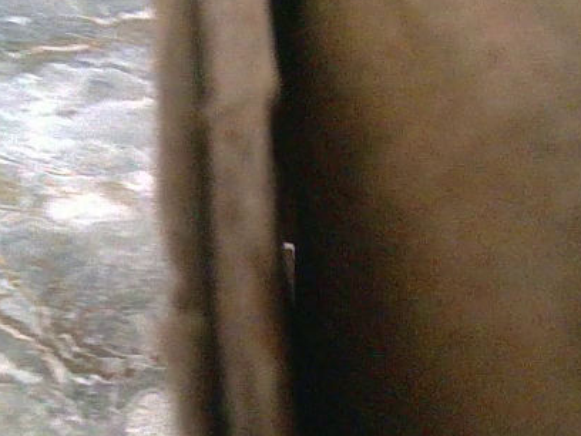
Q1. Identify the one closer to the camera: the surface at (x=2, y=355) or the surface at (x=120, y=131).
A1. the surface at (x=2, y=355)

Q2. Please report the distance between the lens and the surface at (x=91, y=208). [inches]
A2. 10.4 in.

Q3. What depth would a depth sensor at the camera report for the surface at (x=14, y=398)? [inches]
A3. Depth: 9.1 in.

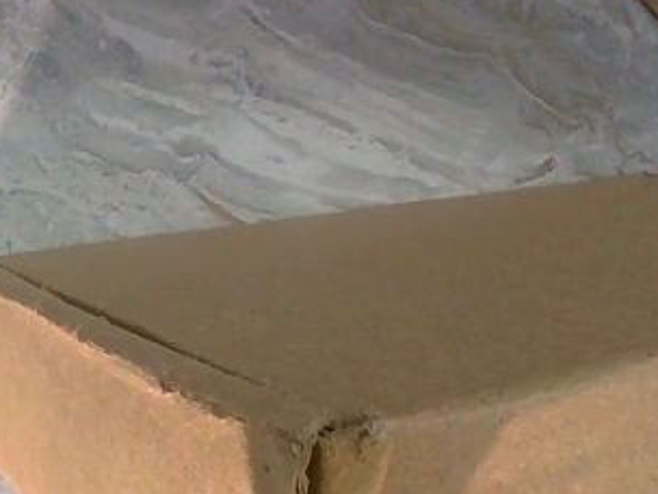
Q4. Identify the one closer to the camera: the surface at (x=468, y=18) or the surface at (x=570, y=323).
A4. the surface at (x=570, y=323)

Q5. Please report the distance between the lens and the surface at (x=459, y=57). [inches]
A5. 11.9 in.

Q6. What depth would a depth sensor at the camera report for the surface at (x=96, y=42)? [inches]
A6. Depth: 8.9 in.

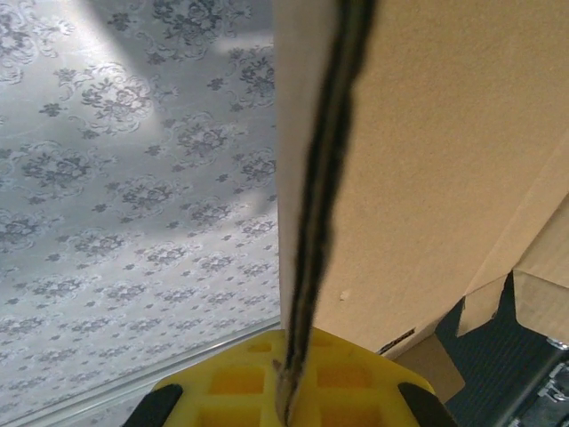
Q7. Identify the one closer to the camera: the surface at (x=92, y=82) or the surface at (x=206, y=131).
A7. the surface at (x=92, y=82)

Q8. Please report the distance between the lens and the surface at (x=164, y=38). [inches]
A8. 10.2 in.

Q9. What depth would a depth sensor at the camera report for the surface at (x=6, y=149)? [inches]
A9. Depth: 10.7 in.

